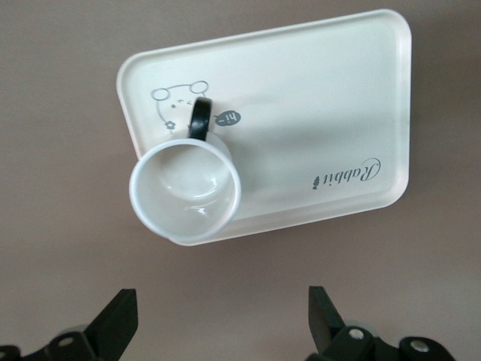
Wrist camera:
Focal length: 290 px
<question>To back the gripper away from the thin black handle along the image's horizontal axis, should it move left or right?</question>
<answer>right</answer>
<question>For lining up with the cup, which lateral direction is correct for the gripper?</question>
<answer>left</answer>
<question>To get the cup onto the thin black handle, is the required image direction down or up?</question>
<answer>up</answer>
